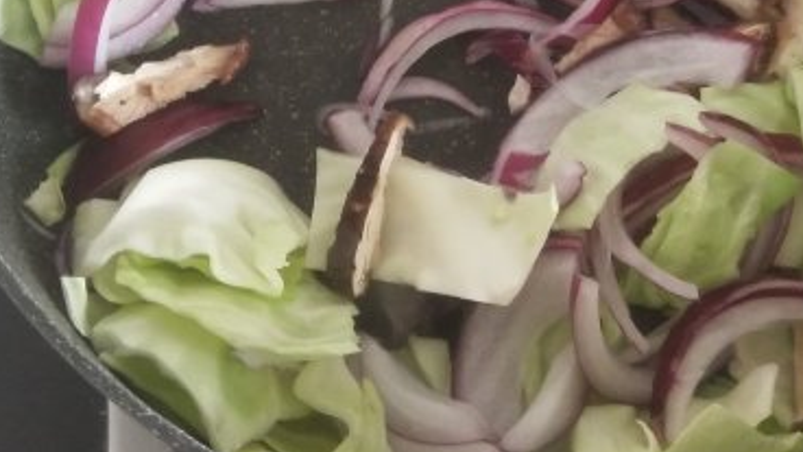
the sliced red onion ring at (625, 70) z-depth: 56 centimeters
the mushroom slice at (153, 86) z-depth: 55 centimeters
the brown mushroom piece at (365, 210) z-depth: 52 centimeters
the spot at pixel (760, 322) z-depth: 53 centimeters
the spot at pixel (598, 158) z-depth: 54 centimeters
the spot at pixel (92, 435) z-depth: 53 centimeters
